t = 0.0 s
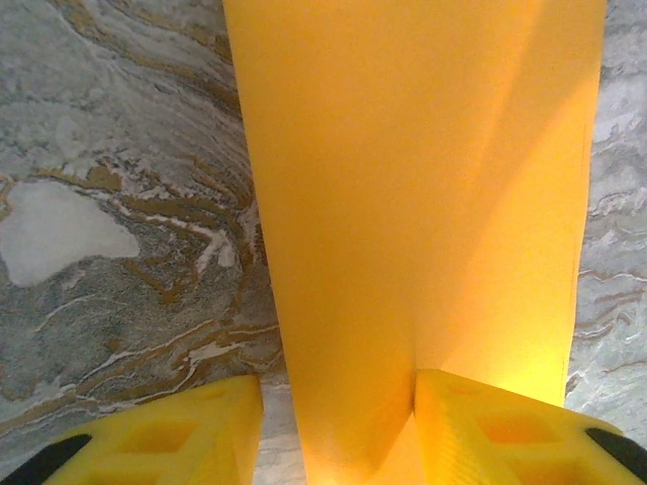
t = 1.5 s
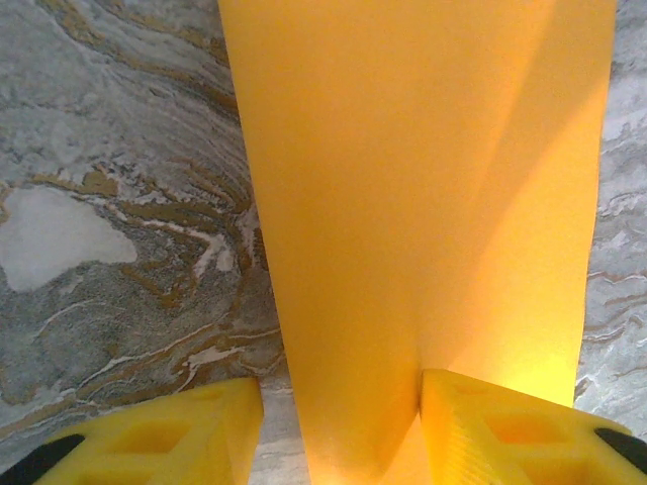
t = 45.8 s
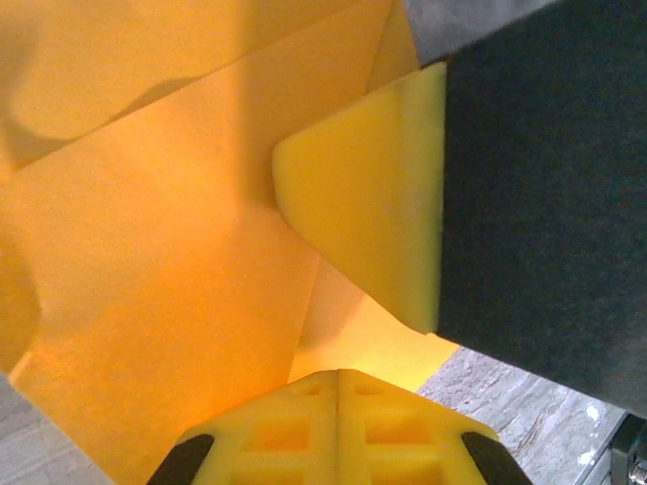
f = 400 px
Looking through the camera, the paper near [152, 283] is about 6.9cm away.
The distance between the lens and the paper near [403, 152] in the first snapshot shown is 8.6cm.
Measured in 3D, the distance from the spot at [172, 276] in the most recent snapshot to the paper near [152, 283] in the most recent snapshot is 0.4cm.
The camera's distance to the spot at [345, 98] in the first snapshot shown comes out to 7.8cm.
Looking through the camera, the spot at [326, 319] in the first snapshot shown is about 9.0cm away.
